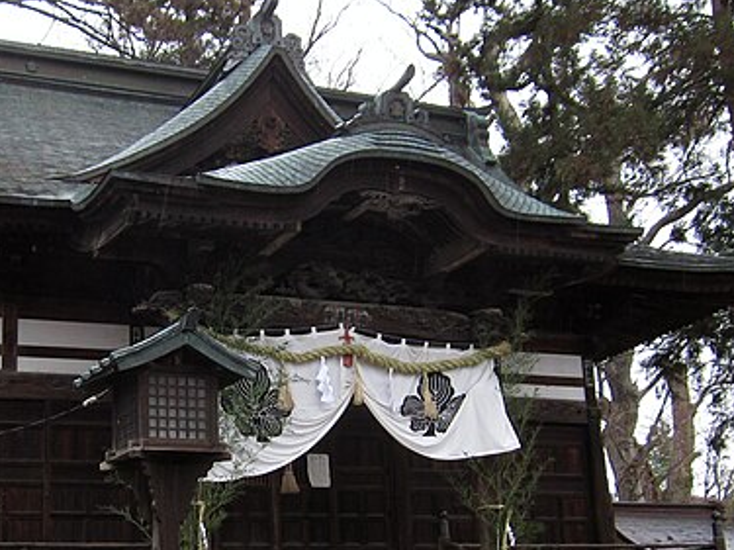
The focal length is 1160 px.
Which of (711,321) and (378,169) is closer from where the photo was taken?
(378,169)

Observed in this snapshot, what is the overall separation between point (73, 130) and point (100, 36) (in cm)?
860

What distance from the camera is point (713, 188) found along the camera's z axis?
19.0 meters

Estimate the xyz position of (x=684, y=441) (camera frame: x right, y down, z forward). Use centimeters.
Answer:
(763, 404, 2855)

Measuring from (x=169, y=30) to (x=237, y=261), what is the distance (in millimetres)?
16780

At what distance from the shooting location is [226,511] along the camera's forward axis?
483 inches

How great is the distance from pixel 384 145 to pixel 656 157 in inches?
312

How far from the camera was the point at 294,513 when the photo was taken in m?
12.8

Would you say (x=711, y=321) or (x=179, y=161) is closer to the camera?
(x=179, y=161)

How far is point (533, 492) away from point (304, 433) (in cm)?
320

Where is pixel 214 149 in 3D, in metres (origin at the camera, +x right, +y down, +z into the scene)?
(-1.69, -1.38, 12.73)

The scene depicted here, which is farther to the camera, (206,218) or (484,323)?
(484,323)

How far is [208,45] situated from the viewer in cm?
2803

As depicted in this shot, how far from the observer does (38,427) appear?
11.6 m

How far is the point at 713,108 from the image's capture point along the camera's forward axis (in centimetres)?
1786

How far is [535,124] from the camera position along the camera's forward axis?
2024cm

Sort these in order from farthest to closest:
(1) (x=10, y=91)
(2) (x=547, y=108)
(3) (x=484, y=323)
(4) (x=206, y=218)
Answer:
(2) (x=547, y=108), (1) (x=10, y=91), (3) (x=484, y=323), (4) (x=206, y=218)

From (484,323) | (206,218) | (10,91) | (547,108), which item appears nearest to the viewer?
(206,218)

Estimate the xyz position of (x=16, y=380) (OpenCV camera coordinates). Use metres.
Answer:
(-3.59, 1.08, 11.58)

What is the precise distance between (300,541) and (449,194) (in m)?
4.16

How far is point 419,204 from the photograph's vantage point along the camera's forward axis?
480 inches

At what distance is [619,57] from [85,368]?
1063 centimetres

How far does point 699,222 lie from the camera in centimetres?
1893
